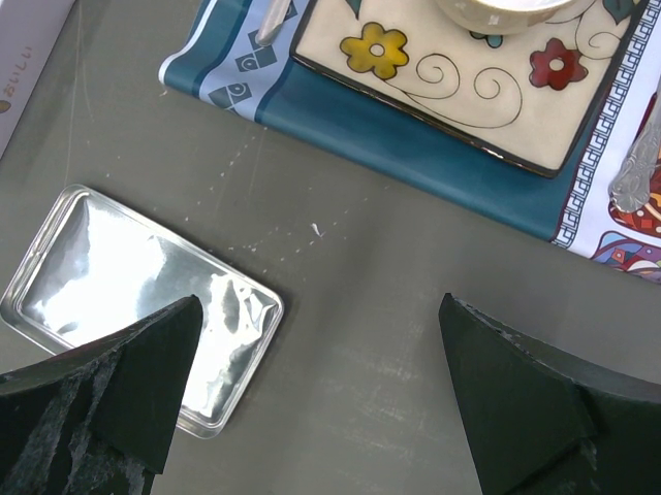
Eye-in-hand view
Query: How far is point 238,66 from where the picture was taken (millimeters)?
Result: ~307 mm
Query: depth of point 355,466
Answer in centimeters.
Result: ~29 cm
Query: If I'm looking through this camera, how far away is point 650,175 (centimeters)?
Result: ~29 cm
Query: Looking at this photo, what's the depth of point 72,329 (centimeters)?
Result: ~31 cm
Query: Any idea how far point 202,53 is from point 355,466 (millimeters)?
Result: ~332 mm
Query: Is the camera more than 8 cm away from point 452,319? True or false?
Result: True
